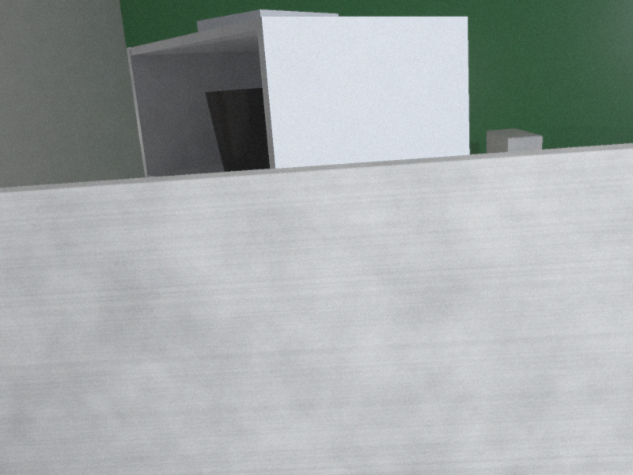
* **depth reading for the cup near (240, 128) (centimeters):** 70.6
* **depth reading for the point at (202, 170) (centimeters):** 77.2
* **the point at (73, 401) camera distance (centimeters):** 37.0
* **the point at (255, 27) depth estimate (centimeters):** 52.2
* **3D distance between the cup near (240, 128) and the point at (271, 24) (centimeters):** 20.1
